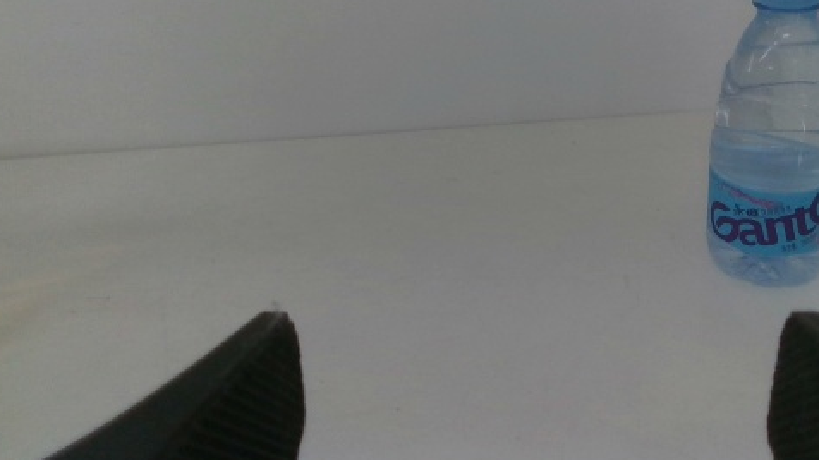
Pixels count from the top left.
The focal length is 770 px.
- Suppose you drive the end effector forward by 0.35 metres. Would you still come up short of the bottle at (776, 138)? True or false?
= false
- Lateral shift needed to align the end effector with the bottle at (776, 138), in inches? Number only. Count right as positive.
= 5.1
